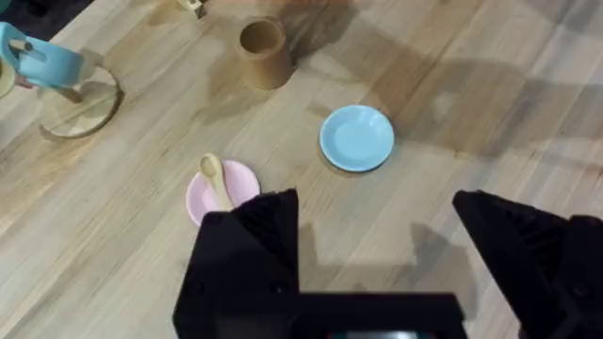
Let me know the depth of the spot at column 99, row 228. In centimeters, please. 37 centimeters
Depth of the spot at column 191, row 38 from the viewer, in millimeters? 454 millimeters
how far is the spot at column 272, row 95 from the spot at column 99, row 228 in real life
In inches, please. 10 inches
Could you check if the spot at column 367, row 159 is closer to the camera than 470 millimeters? Yes
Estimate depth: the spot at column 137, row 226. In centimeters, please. 37 centimeters
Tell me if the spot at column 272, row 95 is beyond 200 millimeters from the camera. Yes
